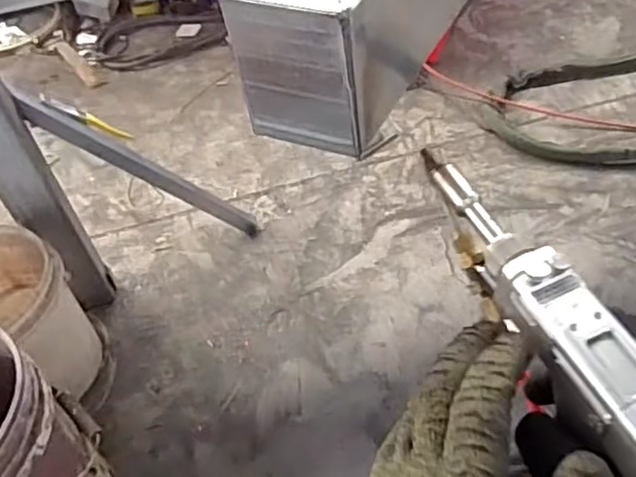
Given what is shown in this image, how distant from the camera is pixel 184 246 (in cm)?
143.6

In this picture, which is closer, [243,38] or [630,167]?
[243,38]

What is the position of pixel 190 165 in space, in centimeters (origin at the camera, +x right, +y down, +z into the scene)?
(-30.3, -17.9, 160.3)

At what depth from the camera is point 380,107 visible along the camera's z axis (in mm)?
1677

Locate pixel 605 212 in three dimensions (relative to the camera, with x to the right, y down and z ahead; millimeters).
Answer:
(614, -55, 1317)

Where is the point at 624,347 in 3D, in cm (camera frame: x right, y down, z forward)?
(14.8, 5.2, 29.8)

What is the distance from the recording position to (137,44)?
2.01 meters

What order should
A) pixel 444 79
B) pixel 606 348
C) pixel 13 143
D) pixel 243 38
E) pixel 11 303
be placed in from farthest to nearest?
pixel 444 79 > pixel 11 303 > pixel 13 143 > pixel 243 38 > pixel 606 348

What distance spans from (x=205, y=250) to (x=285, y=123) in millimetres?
1028

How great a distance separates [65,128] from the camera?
1.13 meters

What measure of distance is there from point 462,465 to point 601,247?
1.11 m

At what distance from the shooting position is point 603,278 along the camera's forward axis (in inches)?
47.36

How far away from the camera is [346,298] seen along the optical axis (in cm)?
127.6

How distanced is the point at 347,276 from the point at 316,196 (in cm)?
25.9

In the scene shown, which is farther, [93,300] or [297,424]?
[93,300]

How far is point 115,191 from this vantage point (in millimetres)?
1577

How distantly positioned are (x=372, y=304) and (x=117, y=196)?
69.1 cm

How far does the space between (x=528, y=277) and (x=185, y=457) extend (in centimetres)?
91.2

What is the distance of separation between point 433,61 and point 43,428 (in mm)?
1361

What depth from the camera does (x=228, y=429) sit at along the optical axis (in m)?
1.12

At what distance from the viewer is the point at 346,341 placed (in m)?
1.21

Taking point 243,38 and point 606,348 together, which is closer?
point 606,348

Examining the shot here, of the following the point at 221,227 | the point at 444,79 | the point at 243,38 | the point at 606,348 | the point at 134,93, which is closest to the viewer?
the point at 606,348
